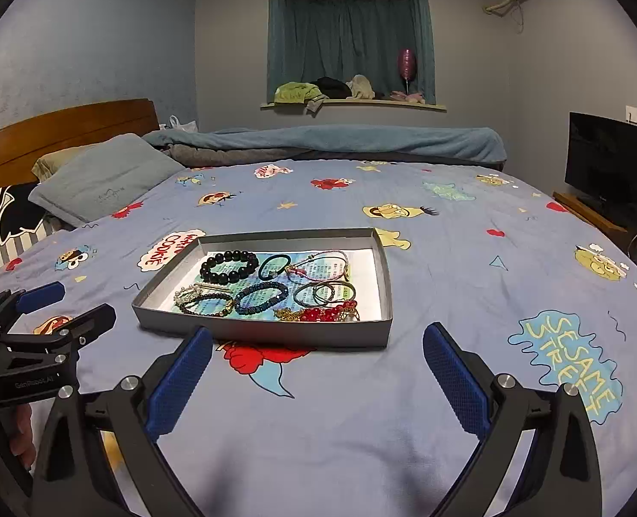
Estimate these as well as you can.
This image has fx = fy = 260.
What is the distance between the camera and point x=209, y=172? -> 987 millimetres.
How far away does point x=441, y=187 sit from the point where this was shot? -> 678 millimetres.
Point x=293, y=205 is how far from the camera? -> 614 millimetres.
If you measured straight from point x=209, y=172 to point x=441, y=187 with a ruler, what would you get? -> 876 millimetres.
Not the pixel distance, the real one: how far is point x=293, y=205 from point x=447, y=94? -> 2072 millimetres.
